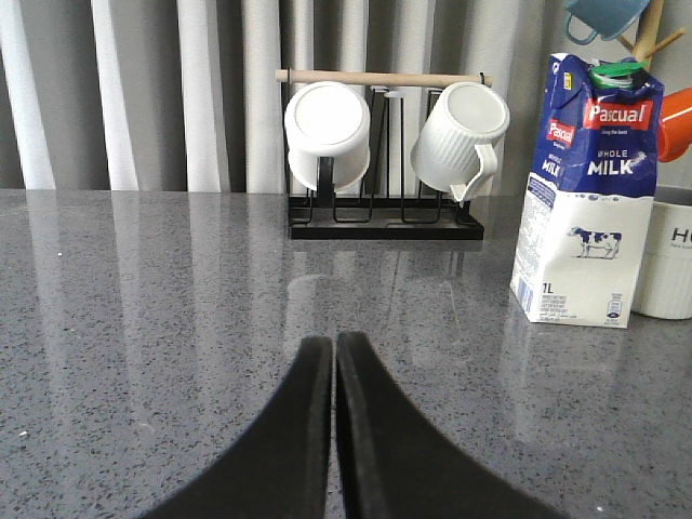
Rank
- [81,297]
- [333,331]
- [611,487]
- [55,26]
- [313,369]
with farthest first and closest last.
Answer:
[55,26], [81,297], [333,331], [611,487], [313,369]

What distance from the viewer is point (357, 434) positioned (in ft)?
0.251

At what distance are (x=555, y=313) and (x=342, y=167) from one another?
251mm

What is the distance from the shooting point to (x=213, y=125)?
0.727 metres

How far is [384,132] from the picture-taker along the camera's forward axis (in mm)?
757

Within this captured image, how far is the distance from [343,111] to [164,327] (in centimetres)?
26.7

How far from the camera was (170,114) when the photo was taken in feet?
2.461

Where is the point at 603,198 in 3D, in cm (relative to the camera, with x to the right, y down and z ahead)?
(18.4, -2.7, 38.2)

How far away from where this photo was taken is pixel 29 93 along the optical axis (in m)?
0.691

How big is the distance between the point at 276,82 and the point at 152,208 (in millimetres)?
232

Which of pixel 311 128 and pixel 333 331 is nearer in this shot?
pixel 333 331

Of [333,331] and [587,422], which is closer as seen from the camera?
[587,422]

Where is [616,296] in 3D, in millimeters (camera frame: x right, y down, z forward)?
(207, 47, 410)

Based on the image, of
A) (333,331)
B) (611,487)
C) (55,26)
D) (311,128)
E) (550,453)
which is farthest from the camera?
(55,26)

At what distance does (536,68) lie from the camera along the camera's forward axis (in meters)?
0.797

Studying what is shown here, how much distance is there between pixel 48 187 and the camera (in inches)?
29.20

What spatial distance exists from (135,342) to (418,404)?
0.202m

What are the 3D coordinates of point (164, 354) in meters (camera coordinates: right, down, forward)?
(-0.124, 0.081, 0.364)

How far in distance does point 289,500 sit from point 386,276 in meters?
0.438

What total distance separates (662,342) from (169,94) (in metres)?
0.653

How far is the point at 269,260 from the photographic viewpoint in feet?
1.733

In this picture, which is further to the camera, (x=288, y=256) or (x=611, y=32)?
(x=611, y=32)

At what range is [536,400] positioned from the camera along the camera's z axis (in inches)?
12.95
